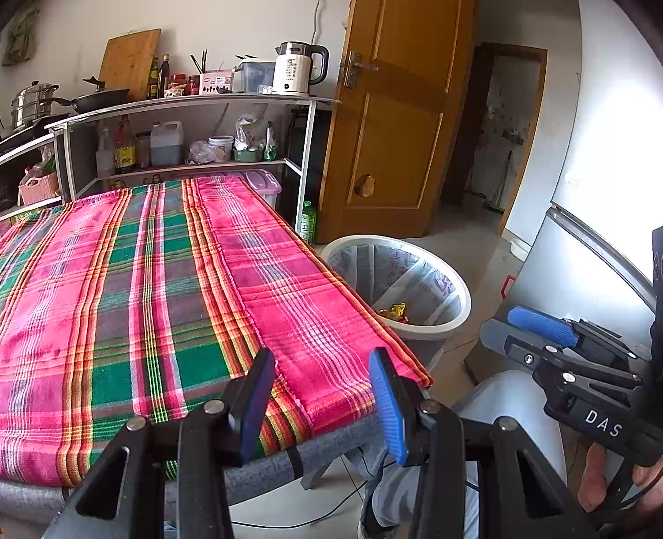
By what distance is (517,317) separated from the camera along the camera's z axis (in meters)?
0.164

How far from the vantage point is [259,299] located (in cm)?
24.5

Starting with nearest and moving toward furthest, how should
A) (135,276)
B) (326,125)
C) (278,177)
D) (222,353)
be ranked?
(222,353)
(135,276)
(326,125)
(278,177)

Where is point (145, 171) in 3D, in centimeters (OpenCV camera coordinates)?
(-86.1, -47.6, 99.5)

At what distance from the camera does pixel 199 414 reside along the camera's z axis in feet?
0.215

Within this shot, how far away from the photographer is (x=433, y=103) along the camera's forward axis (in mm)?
1198

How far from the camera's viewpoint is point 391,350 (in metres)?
0.218

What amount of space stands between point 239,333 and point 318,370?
7.1 cm

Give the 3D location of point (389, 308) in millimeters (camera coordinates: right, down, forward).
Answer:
(115, 77, 525)

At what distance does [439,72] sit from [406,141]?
0.476 metres

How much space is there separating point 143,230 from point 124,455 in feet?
1.189

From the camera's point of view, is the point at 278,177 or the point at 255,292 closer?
the point at 255,292

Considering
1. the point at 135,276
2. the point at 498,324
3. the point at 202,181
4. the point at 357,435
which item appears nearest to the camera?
the point at 498,324

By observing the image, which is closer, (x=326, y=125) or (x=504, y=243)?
(x=326, y=125)

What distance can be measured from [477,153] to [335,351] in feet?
10.836

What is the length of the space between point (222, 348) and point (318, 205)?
1.173m

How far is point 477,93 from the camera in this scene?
212.5 centimetres

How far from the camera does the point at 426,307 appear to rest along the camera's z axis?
481 millimetres

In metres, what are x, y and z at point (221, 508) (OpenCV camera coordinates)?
(-0.023, 0.051, 0.037)

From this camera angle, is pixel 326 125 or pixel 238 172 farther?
pixel 238 172

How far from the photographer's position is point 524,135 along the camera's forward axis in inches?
100.33

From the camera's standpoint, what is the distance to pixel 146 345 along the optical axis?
0.173m

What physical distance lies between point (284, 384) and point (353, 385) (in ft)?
0.161
